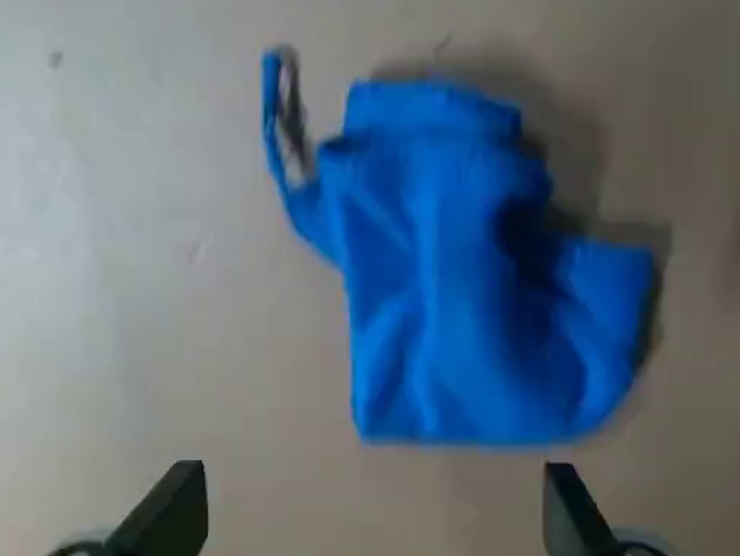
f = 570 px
The gripper should point straight at the blue cloth @ (494, 325). How far must it move in each in-plane direction (m)? Positive means right and up. [+0.036, +0.033]
Approach-axis distance from fingertips to the blue cloth @ (494, 325), please. In m, please. 0.033
